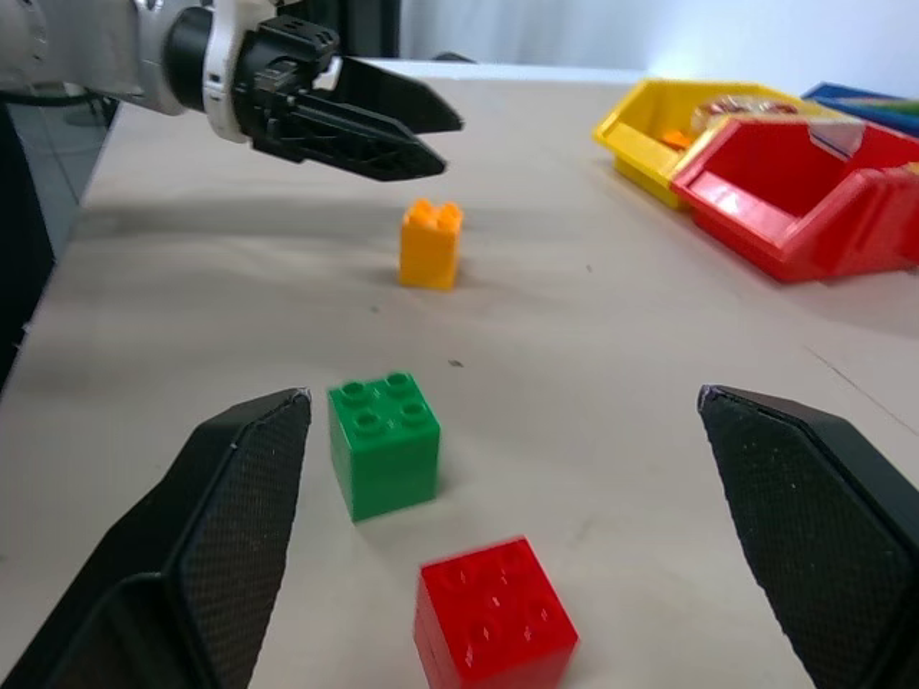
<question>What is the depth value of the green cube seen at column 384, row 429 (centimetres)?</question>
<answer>Around 18.1 cm.</answer>
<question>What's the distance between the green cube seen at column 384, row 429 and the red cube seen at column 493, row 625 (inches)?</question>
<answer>Around 2.7 in.</answer>
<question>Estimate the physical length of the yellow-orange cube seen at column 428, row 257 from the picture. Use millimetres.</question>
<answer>Around 44 mm.</answer>
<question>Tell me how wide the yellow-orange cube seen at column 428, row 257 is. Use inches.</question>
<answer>Around 1.1 in.</answer>
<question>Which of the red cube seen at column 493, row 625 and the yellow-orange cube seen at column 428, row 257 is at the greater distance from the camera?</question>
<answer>The yellow-orange cube.</answer>
